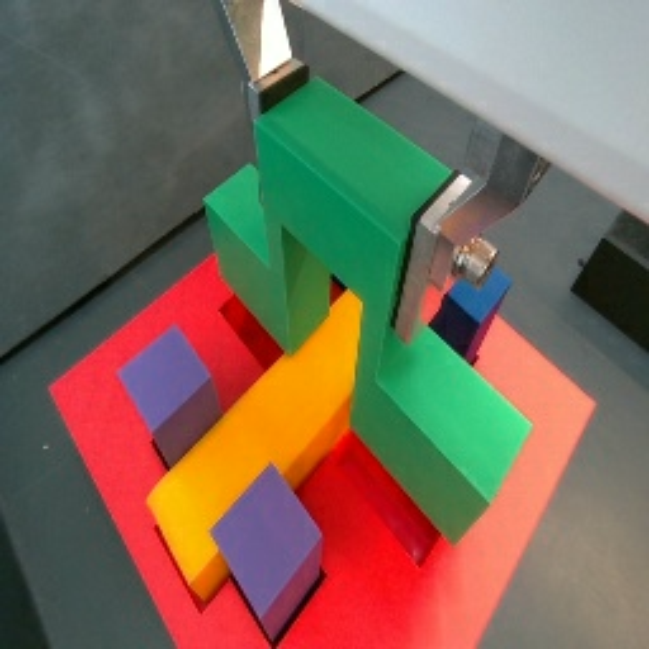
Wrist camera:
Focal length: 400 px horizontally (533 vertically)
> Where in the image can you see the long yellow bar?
(264, 444)
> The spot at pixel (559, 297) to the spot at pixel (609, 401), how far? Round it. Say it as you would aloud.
eight centimetres
